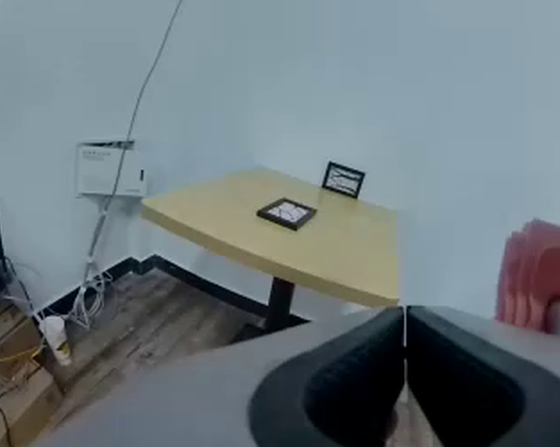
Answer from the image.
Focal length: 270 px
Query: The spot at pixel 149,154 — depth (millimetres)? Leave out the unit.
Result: 1359
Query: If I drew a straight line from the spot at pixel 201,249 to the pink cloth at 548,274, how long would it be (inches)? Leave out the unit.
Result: 56.6
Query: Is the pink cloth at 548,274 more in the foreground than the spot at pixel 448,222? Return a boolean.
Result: true
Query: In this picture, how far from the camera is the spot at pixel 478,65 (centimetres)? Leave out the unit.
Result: 68.6
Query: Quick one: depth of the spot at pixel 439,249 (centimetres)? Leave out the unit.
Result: 96.4
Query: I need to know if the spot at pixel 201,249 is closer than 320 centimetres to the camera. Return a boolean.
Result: true
